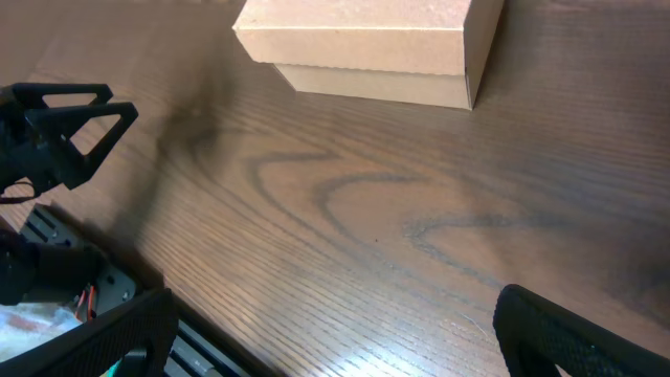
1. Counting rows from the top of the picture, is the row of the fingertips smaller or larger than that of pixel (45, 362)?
smaller
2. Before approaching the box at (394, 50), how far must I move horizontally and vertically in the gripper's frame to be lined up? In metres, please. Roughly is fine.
right: 0.04 / up: 0.06
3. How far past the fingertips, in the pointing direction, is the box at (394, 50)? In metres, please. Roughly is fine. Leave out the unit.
0.19
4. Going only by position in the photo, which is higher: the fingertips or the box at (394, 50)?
the box at (394, 50)
